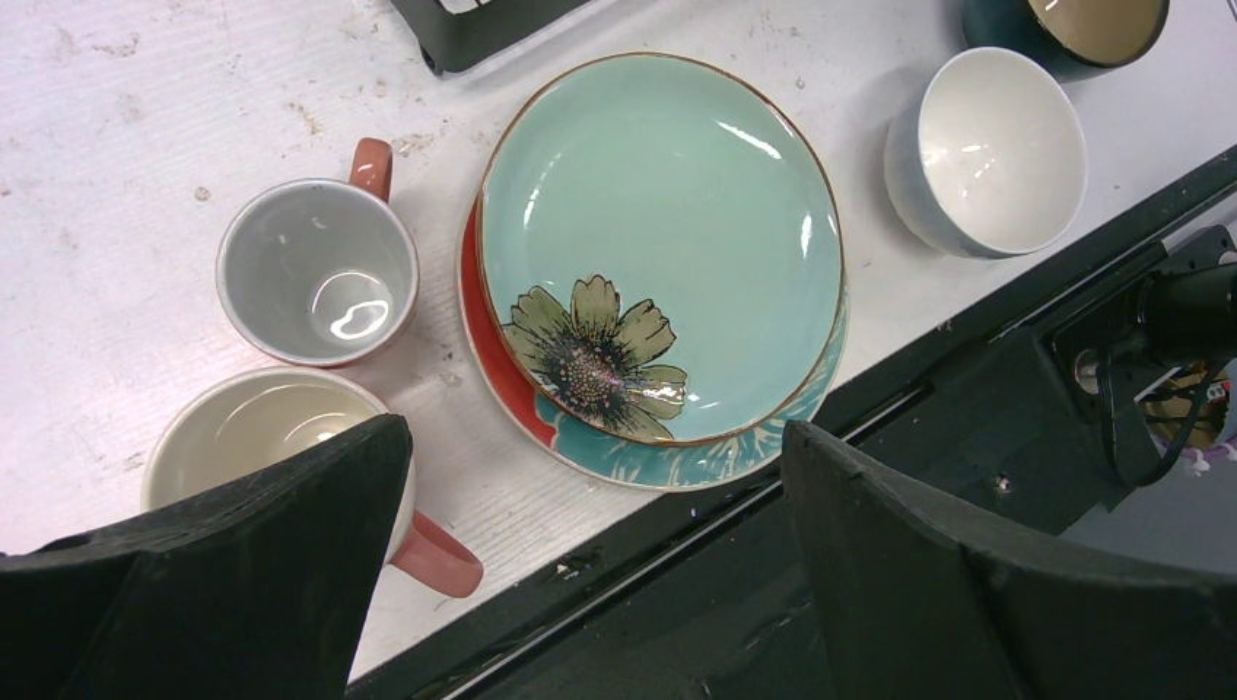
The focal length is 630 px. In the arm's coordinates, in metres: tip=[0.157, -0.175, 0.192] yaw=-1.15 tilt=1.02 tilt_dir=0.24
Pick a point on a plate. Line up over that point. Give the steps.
Plate: at (658, 241)
Going straight down, the gripper lands at: (507, 428)
Error right in the image ≈ 0.074 m
Error up in the image ≈ 0.099 m
Image right, in the arm's axes = (cos(yaw), sin(yaw)) = (cos(-1.15), sin(-1.15)) = (0.408, -0.913)
Image up, in the arm's axes = (-sin(yaw), cos(yaw)) = (0.913, 0.408)
Move = error right × image right + error up × image up = 0.074 × (0.408, -0.913) + 0.099 × (0.913, 0.408) = (0.121, -0.027) m
Target = tip + move = (0.157, -0.175) + (0.121, -0.027) = (0.278, -0.202) m
Distance to move = √(0.121² + (-0.027)²) = 0.124 m
Lined up before the move (within 0.02 m)? 0.124 ≥ 0.02, so no
